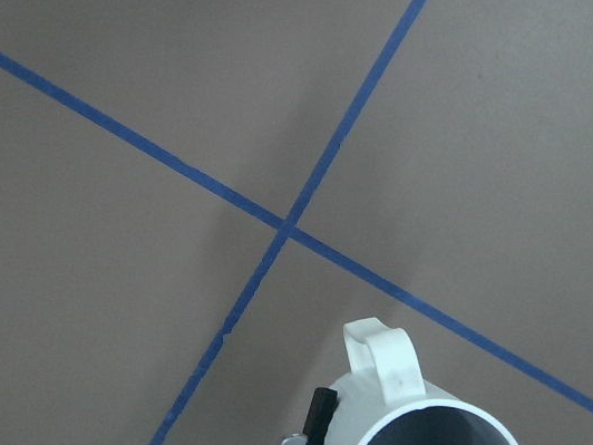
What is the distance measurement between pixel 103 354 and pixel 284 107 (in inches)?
9.71

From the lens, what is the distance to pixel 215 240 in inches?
16.48

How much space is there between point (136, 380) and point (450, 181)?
305 millimetres

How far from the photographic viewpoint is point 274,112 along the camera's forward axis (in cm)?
41.5

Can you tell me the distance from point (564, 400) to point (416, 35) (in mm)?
335

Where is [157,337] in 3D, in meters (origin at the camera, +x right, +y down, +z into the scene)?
(-0.113, 0.093, 0.421)

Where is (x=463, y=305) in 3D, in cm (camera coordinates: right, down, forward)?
(14.0, 6.9, 43.1)

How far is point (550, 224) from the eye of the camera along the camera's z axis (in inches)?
16.95

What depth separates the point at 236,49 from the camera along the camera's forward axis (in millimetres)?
411

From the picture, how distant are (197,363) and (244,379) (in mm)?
41

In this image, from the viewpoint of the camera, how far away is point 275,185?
41.8cm

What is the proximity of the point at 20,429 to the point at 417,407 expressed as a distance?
0.364 metres

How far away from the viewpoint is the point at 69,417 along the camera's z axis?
16.59 inches

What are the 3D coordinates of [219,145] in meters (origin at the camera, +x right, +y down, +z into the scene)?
(-0.061, -0.061, 0.414)

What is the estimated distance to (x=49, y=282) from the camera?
41.4cm

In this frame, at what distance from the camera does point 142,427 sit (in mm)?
425

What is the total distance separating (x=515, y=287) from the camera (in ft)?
1.419

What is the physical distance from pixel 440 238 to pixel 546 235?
3.56 inches
